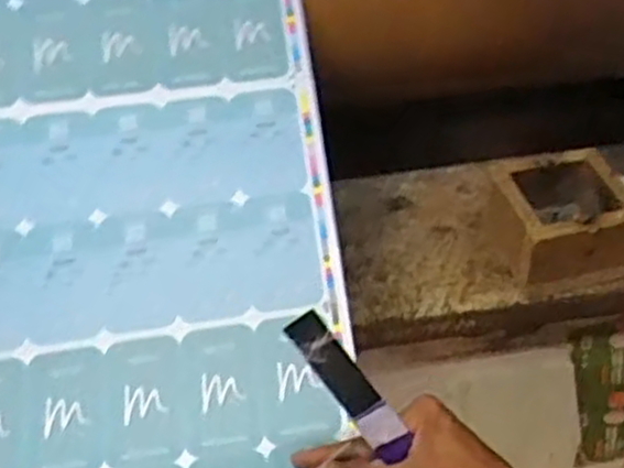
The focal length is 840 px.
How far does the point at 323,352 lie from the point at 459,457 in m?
0.109

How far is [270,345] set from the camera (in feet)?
2.080

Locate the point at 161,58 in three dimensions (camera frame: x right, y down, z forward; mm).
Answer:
(-127, -148, 721)

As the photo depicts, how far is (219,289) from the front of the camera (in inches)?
25.59

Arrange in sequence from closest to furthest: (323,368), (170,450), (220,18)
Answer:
(323,368), (170,450), (220,18)

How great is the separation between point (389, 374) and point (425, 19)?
15.31 inches

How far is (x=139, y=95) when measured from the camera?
71.4 centimetres

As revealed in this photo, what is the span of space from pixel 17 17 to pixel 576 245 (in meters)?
0.536

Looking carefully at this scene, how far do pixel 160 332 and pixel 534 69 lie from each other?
537 mm

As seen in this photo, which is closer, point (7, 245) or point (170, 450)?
point (170, 450)

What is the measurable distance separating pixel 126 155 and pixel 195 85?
0.088m

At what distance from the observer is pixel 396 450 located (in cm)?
54.5

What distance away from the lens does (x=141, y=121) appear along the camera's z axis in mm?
701

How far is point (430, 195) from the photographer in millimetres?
949

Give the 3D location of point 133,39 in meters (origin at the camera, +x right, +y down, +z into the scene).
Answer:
(-0.151, -0.166, 0.727)

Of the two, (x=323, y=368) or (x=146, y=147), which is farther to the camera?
(x=146, y=147)

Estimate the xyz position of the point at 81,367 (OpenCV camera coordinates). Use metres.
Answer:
(-0.167, 0.097, 0.635)

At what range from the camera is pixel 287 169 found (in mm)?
686

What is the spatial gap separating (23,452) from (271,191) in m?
0.258

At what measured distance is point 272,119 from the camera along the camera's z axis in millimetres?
705

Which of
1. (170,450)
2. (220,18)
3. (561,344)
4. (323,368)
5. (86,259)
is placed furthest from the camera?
(561,344)

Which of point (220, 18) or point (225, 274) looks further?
point (220, 18)

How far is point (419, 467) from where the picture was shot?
52.1 cm
